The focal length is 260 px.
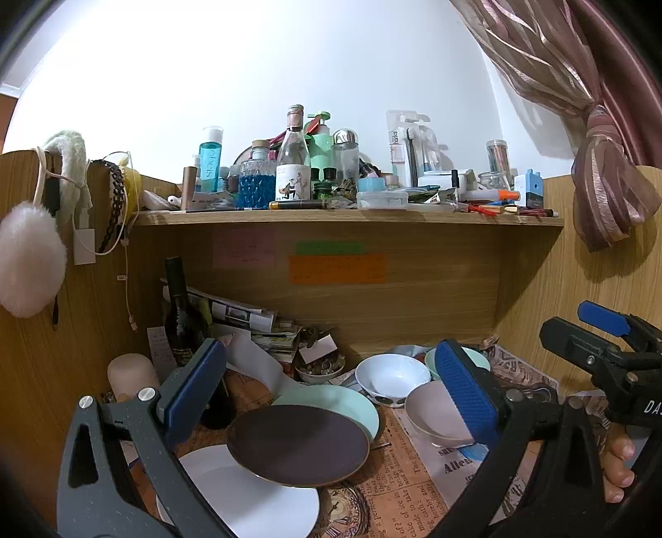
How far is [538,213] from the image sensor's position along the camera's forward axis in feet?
1.046

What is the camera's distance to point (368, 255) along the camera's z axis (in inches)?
21.06

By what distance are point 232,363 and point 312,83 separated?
0.614 meters

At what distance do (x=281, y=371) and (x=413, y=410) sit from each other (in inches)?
9.62

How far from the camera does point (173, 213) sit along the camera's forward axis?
0.991 ft

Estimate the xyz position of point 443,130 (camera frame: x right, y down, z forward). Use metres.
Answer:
(0.276, -0.329, 0.511)

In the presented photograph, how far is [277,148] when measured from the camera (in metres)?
0.438

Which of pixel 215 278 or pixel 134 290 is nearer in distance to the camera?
pixel 134 290

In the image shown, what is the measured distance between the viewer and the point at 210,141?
380 mm

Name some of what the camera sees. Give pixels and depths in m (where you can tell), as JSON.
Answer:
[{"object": "mint plate", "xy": [356, 402], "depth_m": 0.404}, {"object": "pink bowl", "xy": [434, 410], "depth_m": 0.355}, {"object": "white bowl", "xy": [393, 375], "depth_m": 0.482}, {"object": "cluttered shelf", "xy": [347, 217], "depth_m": 0.311}, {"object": "dark wine bottle", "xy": [180, 315], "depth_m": 0.316}, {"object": "mint bowl", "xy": [476, 360]}]

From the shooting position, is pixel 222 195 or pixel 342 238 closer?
pixel 222 195

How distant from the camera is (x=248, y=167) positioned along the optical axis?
33.9 centimetres

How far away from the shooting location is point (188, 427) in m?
0.063

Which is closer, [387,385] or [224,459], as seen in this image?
[224,459]

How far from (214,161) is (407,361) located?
53.9 cm

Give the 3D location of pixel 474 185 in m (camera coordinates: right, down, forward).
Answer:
(0.265, -0.148, 0.397)

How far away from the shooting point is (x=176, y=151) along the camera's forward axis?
491 mm

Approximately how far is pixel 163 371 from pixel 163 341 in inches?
2.34
